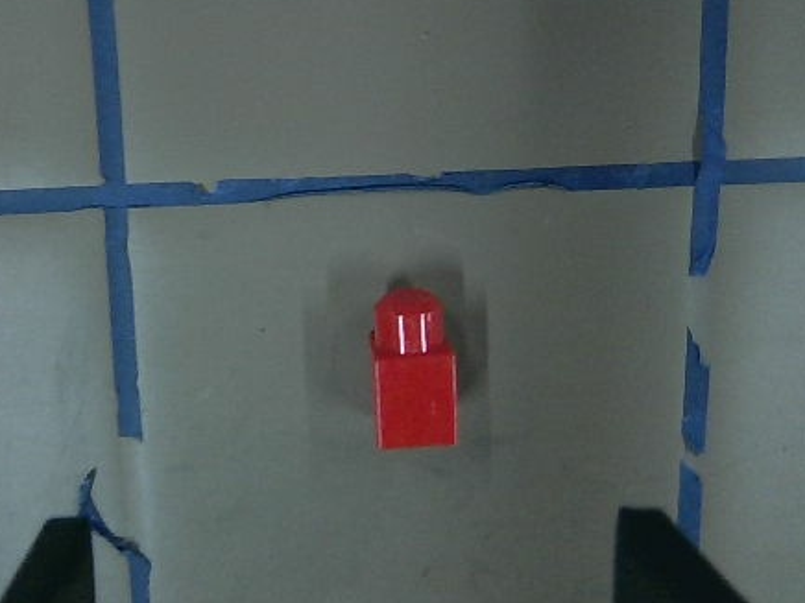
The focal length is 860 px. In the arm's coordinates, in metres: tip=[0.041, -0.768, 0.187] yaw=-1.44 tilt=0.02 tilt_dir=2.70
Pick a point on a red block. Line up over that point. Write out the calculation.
Red block: at (412, 377)
Going straight down, the gripper lands at: (322, 303)
Gap right in the picture ≈ 0.032 m
Gap up in the picture ≈ -0.023 m
Picture right, in the arm's axes = (cos(yaw), sin(yaw)) = (cos(-1.44), sin(-1.44)) = (0.130, -0.991)
Picture up, in the arm's axes = (-sin(yaw), cos(yaw)) = (0.991, 0.130)
Move = gap right * picture right + gap up * picture up = 0.032 * (0.130, -0.991) + (-0.023) * (0.991, 0.130) = (-0.019, -0.035) m
Goal = tip + move = (0.041, -0.768) + (-0.019, -0.035) = (0.022, -0.803) m
Length of the move = sqrt((-0.019)^2 + (-0.035)^2) = 0.040 m
Lined up to begin with (within 0.02 m)? 0.040 >= 0.02, so no
